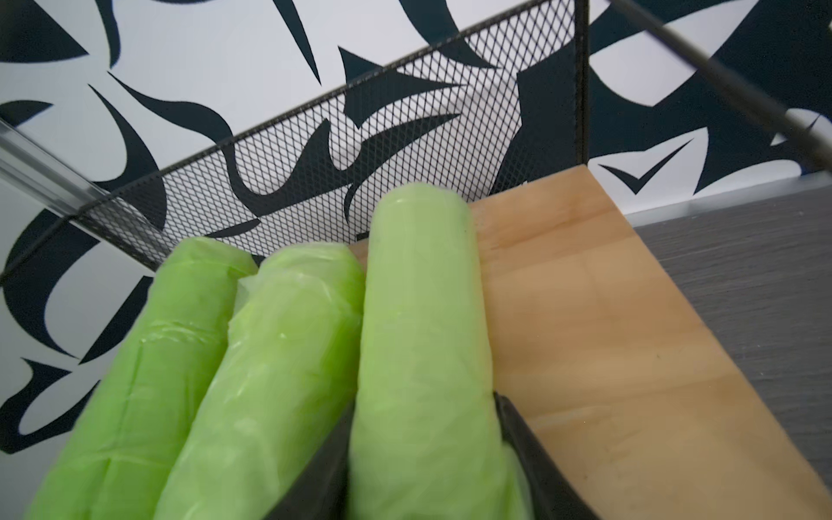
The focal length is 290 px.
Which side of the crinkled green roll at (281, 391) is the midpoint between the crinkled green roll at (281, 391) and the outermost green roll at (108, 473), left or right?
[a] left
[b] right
a
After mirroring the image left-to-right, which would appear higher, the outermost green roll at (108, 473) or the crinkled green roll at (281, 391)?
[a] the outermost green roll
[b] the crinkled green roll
b
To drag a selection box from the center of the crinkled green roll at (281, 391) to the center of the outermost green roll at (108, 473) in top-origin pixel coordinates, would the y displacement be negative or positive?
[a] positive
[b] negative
a
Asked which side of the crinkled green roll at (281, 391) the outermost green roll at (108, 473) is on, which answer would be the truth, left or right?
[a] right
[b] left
b
